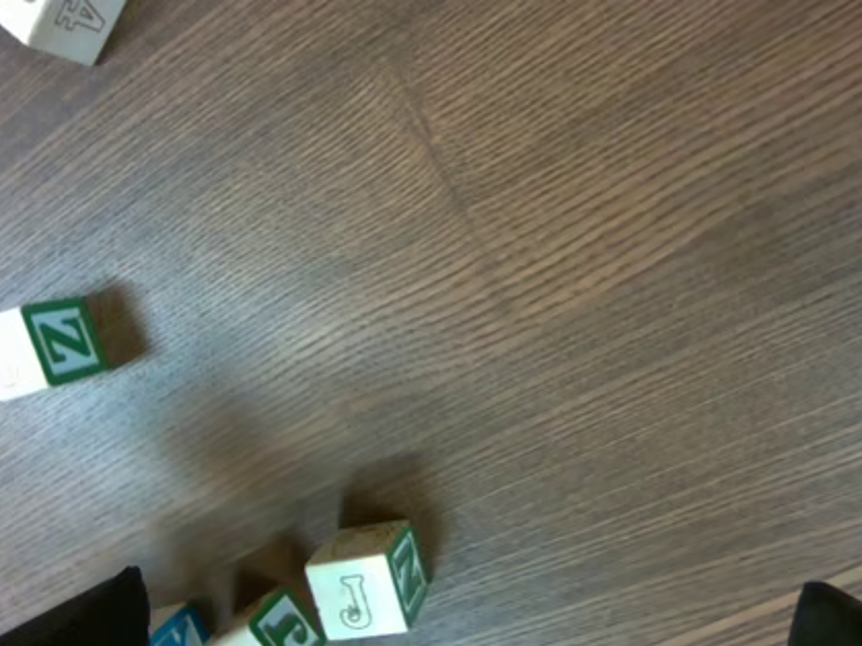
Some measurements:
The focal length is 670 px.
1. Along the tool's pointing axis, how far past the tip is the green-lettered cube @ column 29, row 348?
136 mm
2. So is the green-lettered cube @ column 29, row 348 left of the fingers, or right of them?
left
